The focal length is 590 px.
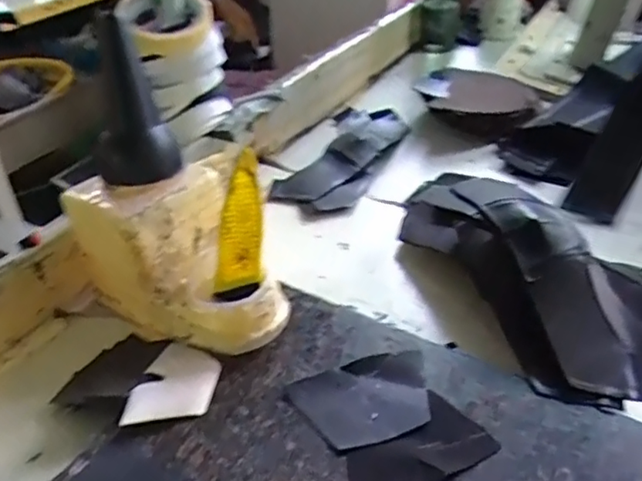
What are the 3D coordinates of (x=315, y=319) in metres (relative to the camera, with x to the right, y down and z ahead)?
(-0.004, 0.071, 0.526)

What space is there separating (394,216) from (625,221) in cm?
26.0

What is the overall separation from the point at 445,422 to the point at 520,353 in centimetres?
9.1

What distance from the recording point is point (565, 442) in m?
0.425

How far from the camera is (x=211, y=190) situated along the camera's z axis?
515 mm

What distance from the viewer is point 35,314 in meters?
0.549

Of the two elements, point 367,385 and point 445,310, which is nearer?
point 367,385

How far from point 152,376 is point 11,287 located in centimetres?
16.2

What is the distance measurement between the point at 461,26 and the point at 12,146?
5.156 ft

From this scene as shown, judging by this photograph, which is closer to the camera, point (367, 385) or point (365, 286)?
point (367, 385)

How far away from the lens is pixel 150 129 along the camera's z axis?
50.1 centimetres

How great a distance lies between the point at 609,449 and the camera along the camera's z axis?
0.417 meters

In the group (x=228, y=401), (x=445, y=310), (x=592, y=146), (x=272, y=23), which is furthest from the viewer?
(x=272, y=23)

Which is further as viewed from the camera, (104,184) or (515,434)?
(104,184)

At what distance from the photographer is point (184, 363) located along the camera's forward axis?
1.570 feet

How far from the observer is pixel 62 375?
497 mm

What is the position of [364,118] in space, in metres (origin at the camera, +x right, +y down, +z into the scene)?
(0.065, -0.182, 0.874)

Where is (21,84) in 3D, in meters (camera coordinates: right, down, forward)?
(-1.076, -0.562, 2.111)

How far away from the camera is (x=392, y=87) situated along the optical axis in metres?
1.019

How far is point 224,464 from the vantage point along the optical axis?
0.415 m

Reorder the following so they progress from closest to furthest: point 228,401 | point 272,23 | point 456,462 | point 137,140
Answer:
point 456,462
point 228,401
point 137,140
point 272,23

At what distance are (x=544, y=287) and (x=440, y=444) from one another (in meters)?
0.157

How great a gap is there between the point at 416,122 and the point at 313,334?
453 millimetres
